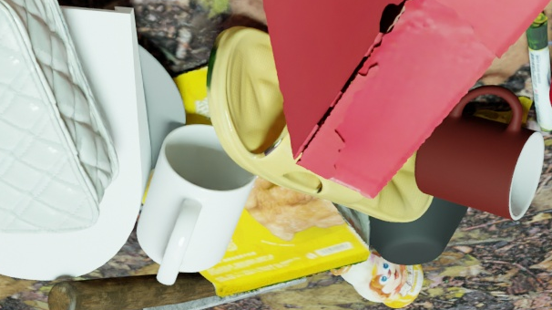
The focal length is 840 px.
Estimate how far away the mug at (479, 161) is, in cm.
67.2
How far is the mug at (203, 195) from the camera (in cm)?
63.5
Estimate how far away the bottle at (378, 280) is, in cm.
90.1
